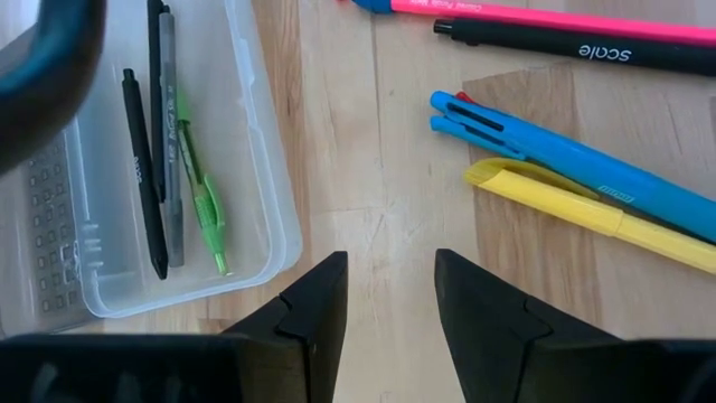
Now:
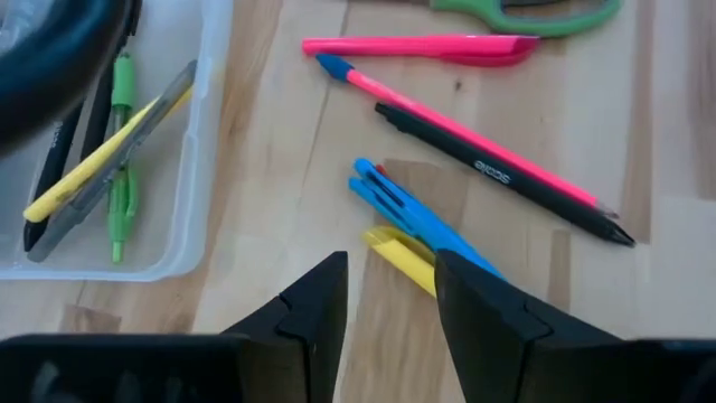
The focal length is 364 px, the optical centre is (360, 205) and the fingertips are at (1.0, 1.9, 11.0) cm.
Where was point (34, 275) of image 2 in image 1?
[165, 303]
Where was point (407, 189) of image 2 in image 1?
[500, 108]
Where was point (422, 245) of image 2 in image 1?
[537, 167]
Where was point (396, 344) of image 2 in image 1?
[536, 282]
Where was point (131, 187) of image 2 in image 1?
[213, 198]
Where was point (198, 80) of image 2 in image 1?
[240, 66]
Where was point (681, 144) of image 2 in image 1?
out of view
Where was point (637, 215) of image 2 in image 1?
out of view
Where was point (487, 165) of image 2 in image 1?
[594, 47]
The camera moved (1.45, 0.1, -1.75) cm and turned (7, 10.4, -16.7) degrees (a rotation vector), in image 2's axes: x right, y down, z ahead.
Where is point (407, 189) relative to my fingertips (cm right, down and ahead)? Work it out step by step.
Match in image 1: (500, 108)
Lens distortion: small
Corrected for the turn = (500, 108) rotated by (-7, -10.4, 16.7) degrees = (441, 189)
Disparity in x = 441 - 407 = 34 px
Pixels from centre = 441 - 360 = 81 px
Depth = (focal length * move right - pixels from centre * move ahead) / disparity = (364 * 1.45 - 81 * (-1.75)) / 34 = (527.8 - (-141.75)) / 34 = 669.55 / 34 = 19.7 cm
Right of the camera = (x - centre x) * depth / focal length = (407 - 360) * 19.7 / 364 = 2.5 cm
Down from the camera = (y - centre y) * depth / focal length = (189 - 205) * 19.7 / 364 = -0.9 cm
Offset = (right, down, depth) - fingertips = (2.5, -0.9, 19.7) - (1.0, 1.9, 11.0) = (1.5, -2.8, 8.7) cm
Between the fingers? no
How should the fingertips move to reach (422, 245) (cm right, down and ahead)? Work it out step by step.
Match in image 1: (537, 167)
Lens distortion: small
Corrected for the turn = (537, 167) rotated by (-7, -10.4, 16.7) degrees = (459, 252)
Disparity in x = 459 - 422 = 37 px
Pixels from centre = 459 - 360 = 99 px
Depth = (focal length * move right - pixels from centre * move ahead) / disparity = (364 * 1.45 - 99 * (-1.75)) / 37 = (527.8 - (-173.25)) / 37 = 701.05 / 37 = 18.9 cm
Right of the camera = (x - centre x) * depth / focal length = (422 - 360) * 18.9 / 364 = 3.2 cm
Down from the camera = (y - centre y) * depth / focal length = (245 - 205) * 18.9 / 364 = 2.1 cm
Offset = (right, down, depth) - fingertips = (3.2, 2.1, 18.9) - (1.0, 1.9, 11.0) = (2.2, 0.2, 7.9) cm
Between the fingers? no
